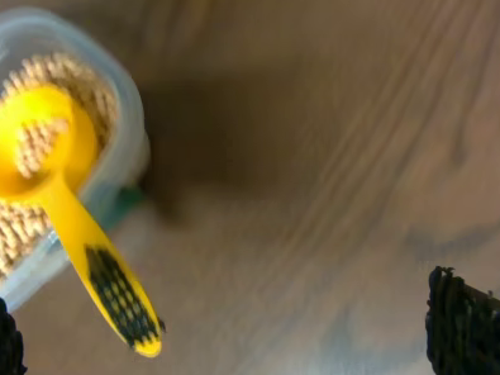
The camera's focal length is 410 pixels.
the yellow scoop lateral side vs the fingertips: Left
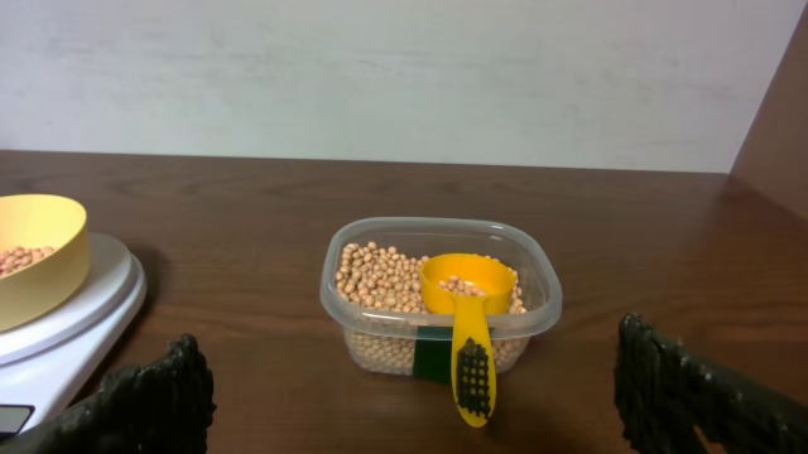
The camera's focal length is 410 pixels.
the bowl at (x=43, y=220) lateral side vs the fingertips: Left
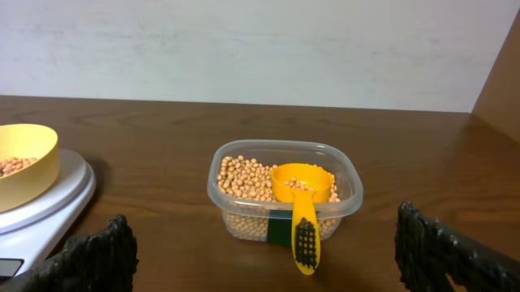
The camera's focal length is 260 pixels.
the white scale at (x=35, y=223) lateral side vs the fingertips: Left
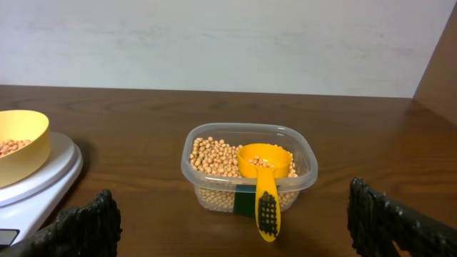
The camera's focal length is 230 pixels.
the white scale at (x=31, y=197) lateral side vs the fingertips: Left
